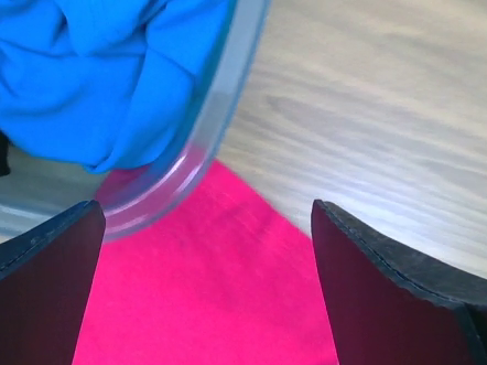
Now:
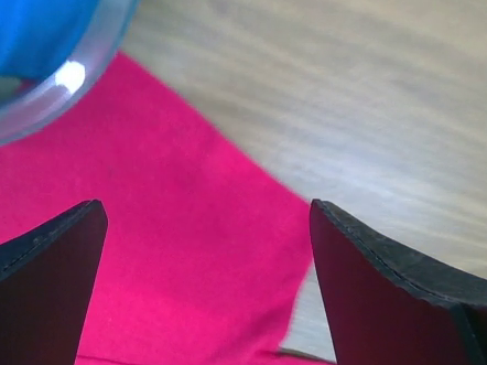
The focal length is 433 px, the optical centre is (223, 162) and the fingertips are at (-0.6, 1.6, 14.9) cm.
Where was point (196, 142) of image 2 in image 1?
[255, 218]
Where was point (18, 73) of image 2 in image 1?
[123, 167]
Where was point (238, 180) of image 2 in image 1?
[291, 250]
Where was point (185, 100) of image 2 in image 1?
[246, 182]
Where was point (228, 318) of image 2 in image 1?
out of view
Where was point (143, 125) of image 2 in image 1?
[211, 204]
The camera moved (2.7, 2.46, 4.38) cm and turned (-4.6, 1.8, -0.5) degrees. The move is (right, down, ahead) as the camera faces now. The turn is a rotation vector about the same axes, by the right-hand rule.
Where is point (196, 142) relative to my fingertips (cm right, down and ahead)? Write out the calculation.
In image 1: (255, 218)
Lens distortion: small
Corrected for the turn = (255, 218) rotated by (4.6, -1.8, 0.5) degrees = (241, 183)
Parallax in x = 241 - 196 = 45 px
Pixels from centre = 241 - 223 = 18 px
Depth = (focal length × move right - pixels from centre × move ahead) / parallax = (433 × 2.7 - 18 × 4.38) / 45 = (1169.1 - 78.84) / 45 = 1090.26 / 45 = 24.2 cm
Right of the camera = (x - centre x) × depth / focal length = (196 - 223) × 24.2 / 433 = -1.5 cm
Down from the camera = (y - centre y) × depth / focal length = (142 - 162) × 24.2 / 433 = -1.1 cm
From the fingertips = (right, down, depth) - fingertips = (-1.5, -1.1, 24.2) - (-0.6, 1.6, 14.9) = (-0.9, -2.7, 9.3) cm
Is that point where the fingertips would close? no
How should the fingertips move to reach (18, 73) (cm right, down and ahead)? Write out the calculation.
In image 1: (123, 167)
Lens distortion: small
Corrected for the turn = (123, 167) rotated by (4.6, -1.8, 0.5) degrees = (108, 131)
Parallax in x = 108 - 18 = 90 px
Pixels from centre = 108 - 223 = -115 px
Depth = (focal length × move right - pixels from centre × move ahead) / parallax = (433 × 2.7 - (-115) × 4.38) / 90 = (1169.1 - (-503.7)) / 90 = 1672.8 / 90 = 18.6 cm
Right of the camera = (x - centre x) × depth / focal length = (18 - 223) × 18.6 / 433 = -8.8 cm
Down from the camera = (y - centre y) × depth / focal length = (73 - 162) × 18.6 / 433 = -3.8 cm
From the fingertips = (right, down, depth) - fingertips = (-8.8, -3.8, 18.6) - (-0.6, 1.6, 14.9) = (-8.2, -5.4, 3.7) cm
Is that point where the fingertips would close? no
